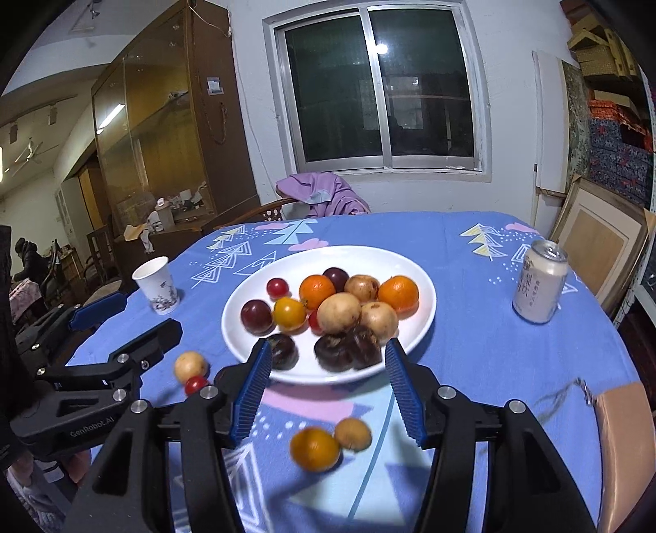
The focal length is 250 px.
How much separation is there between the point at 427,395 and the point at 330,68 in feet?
5.348

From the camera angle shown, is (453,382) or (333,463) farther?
(453,382)

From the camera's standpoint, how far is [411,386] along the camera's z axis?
76 mm

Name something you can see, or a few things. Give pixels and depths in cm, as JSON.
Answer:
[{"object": "white plate", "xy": [422, 328], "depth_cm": 23.0}, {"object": "drink can", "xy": [539, 287], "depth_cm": 21.2}, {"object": "paper cup", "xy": [158, 285], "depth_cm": 34.3}, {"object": "orange fruit", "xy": [315, 449], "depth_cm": 14.5}, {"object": "tan fruit", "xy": [352, 434], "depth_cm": 16.2}]

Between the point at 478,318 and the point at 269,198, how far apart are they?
4.815 feet

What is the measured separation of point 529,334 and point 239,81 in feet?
5.618

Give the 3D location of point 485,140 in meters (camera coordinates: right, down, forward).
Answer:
(0.844, -0.751, 1.020)

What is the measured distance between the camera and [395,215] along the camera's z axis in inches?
22.19

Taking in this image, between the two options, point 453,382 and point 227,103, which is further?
point 227,103

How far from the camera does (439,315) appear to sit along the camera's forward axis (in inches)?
11.23

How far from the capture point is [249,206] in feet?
4.641

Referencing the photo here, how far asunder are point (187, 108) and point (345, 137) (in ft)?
2.997

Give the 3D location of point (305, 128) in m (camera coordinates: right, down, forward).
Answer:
(-0.146, -0.931, 1.357)

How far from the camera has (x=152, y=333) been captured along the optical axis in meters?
0.116

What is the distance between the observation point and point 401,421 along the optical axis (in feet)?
0.603

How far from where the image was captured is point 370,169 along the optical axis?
136.6 centimetres

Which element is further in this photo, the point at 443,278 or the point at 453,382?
the point at 443,278

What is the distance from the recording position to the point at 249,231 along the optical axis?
25.16 inches
